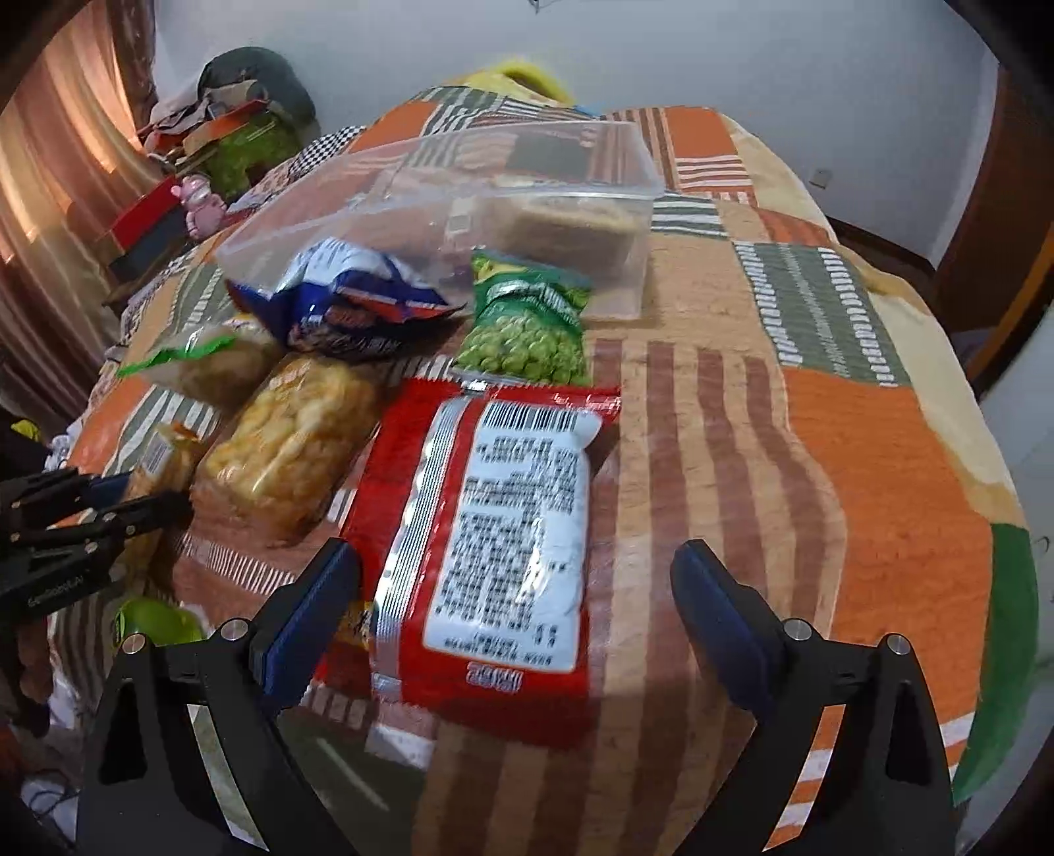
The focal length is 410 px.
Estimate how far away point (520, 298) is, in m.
0.165
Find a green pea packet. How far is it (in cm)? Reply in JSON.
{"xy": [525, 334], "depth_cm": 16.0}
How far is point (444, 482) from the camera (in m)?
0.119
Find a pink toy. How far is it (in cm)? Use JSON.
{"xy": [206, 209], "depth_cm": 72.1}
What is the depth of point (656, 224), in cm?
25.4
